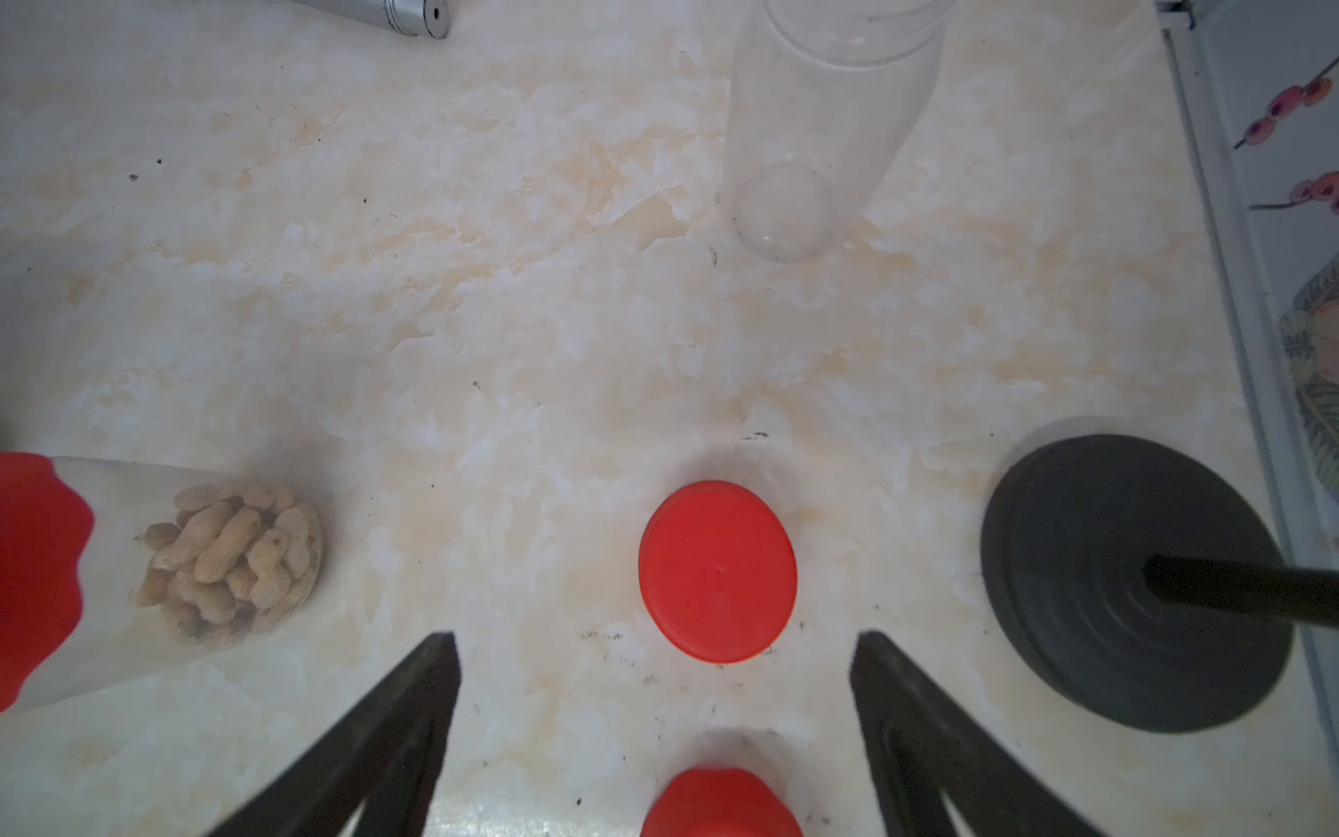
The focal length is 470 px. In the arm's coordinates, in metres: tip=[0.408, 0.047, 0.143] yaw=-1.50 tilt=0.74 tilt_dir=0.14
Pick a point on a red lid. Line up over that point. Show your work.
Red lid: at (718, 556)
Where the gripper would land: (672, 606)
Error right in the image ≈ 0.019 m
Error up in the image ≈ 0.019 m
Image right, in the arm's axes = (cos(yaw), sin(yaw)) = (cos(-1.50), sin(-1.50)) = (0.071, -0.997)
Image up, in the arm's axes = (-sin(yaw), cos(yaw)) = (0.997, 0.071)
Move = error right · image right + error up · image up = 0.019 · (0.071, -0.997) + 0.019 · (0.997, 0.071) = (0.020, -0.018) m
New position = tip + move = (0.408, 0.047) + (0.020, -0.018) = (0.428, 0.029) m
Length of the move = √(0.020² + (-0.018)²) = 0.027 m
Lined up already (within 0.02 m)? 0.027 ≥ 0.02, so no
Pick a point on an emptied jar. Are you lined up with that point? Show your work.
Emptied jar: at (834, 62)
Where the gripper would land: (672, 606)
Error right in the image ≈ 0.052 m
Error up in the image ≈ 0.156 m
Image right, in the arm's axes = (cos(yaw), sin(yaw)) = (cos(-1.50), sin(-1.50)) = (0.071, -0.997)
Image up, in the arm's axes = (-sin(yaw), cos(yaw)) = (0.997, 0.071)
Move = error right · image right + error up · image up = 0.052 · (0.071, -0.997) + 0.156 · (0.997, 0.071) = (0.159, -0.041) m
New position = tip + move = (0.408, 0.047) + (0.159, -0.041) = (0.567, 0.006) m
Length of the move = √(0.159² + (-0.041)²) = 0.164 m
Lined up (within 0.02 m)? 0.164 ≥ 0.02, so no
